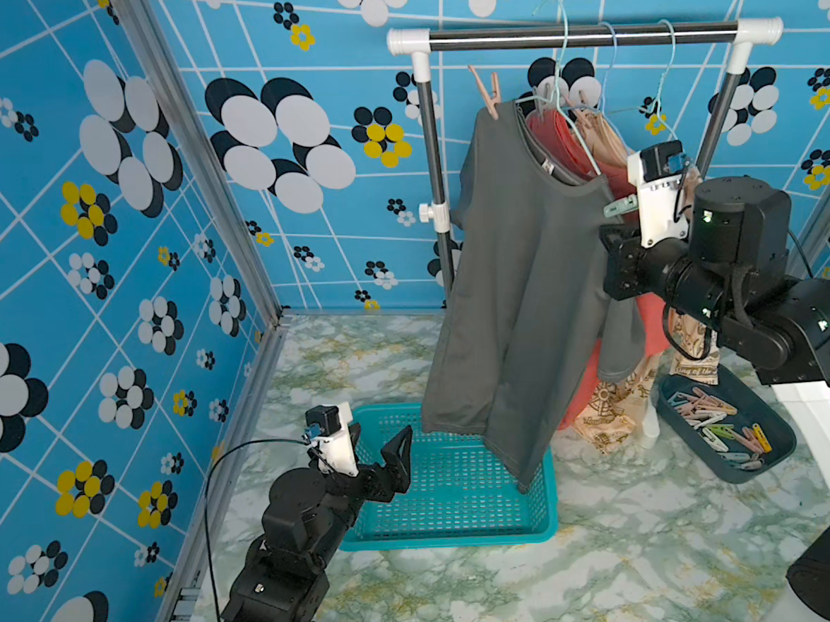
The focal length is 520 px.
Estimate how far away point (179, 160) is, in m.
0.911
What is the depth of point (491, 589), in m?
0.841
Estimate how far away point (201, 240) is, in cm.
98.4
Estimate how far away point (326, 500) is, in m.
0.534
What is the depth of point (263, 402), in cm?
108.1
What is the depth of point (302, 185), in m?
1.015
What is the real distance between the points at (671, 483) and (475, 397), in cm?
39.4
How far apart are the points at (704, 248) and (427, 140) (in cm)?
47.0
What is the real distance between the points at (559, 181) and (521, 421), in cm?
41.4
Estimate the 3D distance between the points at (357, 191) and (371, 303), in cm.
30.3
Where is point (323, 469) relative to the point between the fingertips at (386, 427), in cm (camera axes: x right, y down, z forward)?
-6.6, 4.4, -7.1
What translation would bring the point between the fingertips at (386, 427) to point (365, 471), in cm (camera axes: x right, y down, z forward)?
-0.5, 4.0, -10.1
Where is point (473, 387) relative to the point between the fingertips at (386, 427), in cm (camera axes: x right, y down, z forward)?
11.7, -4.5, 19.5
